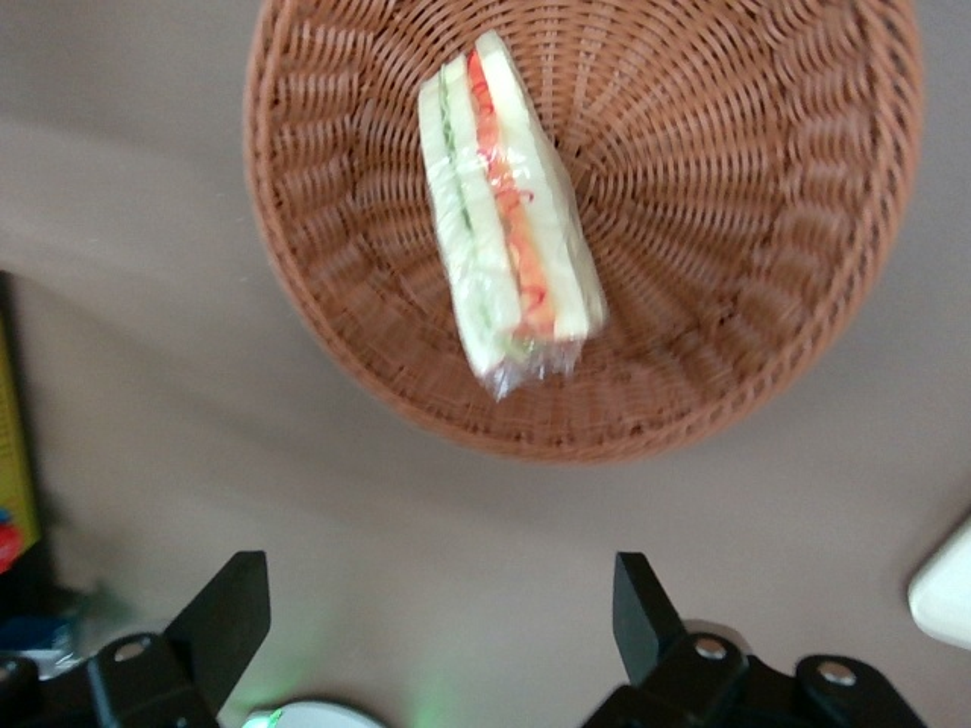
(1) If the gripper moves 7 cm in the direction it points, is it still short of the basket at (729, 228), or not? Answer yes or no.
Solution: yes
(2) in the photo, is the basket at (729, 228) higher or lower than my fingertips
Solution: higher
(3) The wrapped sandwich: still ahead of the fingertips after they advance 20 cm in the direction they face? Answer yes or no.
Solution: no
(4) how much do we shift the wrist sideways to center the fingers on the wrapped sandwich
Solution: right by 2.0 cm
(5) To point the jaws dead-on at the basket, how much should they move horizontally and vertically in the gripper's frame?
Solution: right by 13.5 cm; up by 10.2 cm
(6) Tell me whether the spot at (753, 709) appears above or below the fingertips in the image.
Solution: below
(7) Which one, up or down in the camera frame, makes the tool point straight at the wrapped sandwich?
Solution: up
